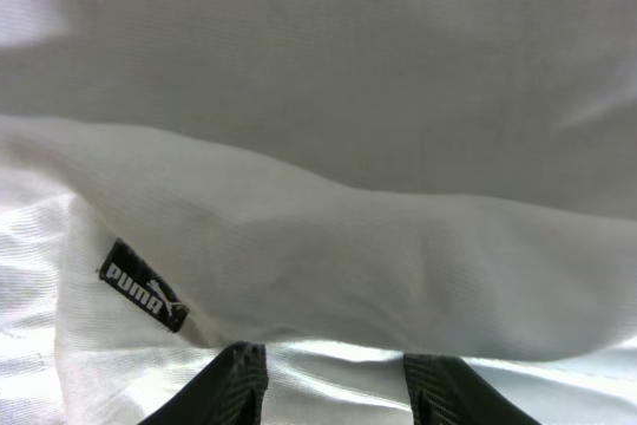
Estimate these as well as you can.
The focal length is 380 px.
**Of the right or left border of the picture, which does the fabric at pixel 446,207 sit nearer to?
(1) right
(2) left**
1

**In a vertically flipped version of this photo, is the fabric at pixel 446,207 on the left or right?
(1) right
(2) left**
1

